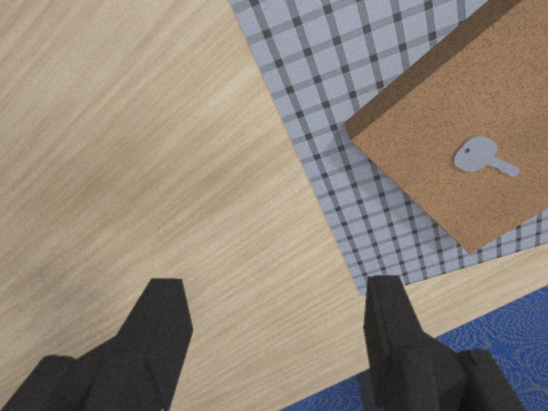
Should the end effector go left or right so it's aligned with the key?
Right.
Work out how much the end effector should move sideways and vertically to point at the box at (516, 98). Report lengths in millimeters.
Right: 143 millimeters and up: 21 millimeters.
The surface at (105, 317) — how much sideways and how much up or down to line up? Report lengths in millimeters.
Left: 187 millimeters and down: 203 millimeters.
Figure out the distance from the fingertips to the surface at (37, 176). Report lengths in millimeters.
About 240 millimeters.
how far ahead along the gripper direction is the box
Report lengths in millimeters.
About 155 millimeters.
